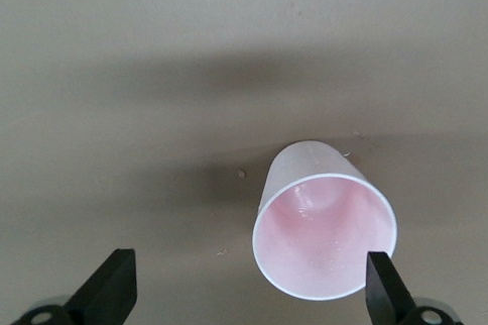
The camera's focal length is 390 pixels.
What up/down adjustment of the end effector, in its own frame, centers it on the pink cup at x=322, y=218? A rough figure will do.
It's 22 millimetres down in the gripper's frame.
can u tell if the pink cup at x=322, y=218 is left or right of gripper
I'm going with right.
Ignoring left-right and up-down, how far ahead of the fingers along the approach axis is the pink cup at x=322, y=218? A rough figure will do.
The pink cup at x=322, y=218 is 109 millimetres ahead.
